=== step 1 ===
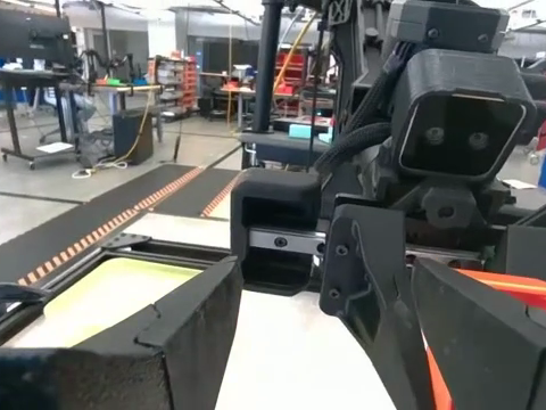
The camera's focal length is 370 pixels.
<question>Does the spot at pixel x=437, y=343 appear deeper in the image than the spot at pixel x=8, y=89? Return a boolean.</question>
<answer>False</answer>
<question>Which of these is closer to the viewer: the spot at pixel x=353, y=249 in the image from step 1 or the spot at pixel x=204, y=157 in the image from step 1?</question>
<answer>Should be the spot at pixel x=353, y=249 in the image from step 1.</answer>
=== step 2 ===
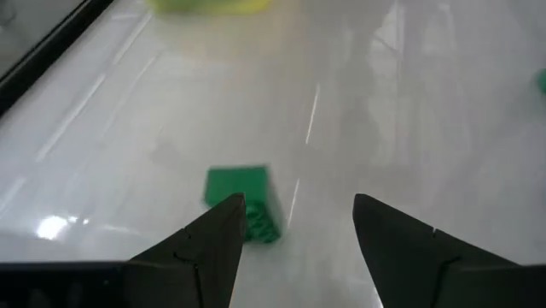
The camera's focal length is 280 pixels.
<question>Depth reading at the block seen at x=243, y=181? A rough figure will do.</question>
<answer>Looks like 135 millimeters.</answer>
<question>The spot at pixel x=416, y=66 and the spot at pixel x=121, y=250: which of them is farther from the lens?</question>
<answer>The spot at pixel x=416, y=66, I'd say.</answer>
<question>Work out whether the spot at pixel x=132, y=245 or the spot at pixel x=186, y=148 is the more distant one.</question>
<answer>The more distant is the spot at pixel x=186, y=148.</answer>
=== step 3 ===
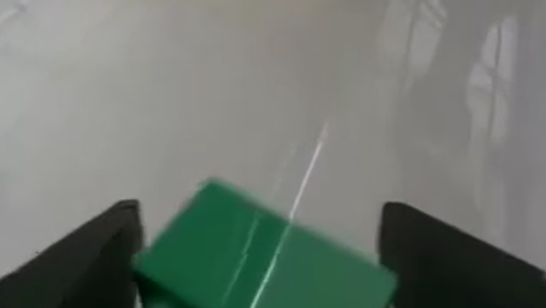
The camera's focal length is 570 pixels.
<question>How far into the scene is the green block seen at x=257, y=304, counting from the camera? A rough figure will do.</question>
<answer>Close to 72 millimeters.</answer>
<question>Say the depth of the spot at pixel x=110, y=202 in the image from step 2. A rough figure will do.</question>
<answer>Roughly 215 millimeters from the viewpoint.</answer>
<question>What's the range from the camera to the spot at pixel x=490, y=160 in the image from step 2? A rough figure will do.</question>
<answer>I'd estimate 186 millimeters.</answer>
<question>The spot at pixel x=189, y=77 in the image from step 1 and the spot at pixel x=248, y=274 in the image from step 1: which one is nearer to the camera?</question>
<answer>The nearer one is the spot at pixel x=248, y=274 in the image from step 1.</answer>
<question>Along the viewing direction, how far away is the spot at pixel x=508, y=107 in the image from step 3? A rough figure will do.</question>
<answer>Close to 198 millimeters.</answer>
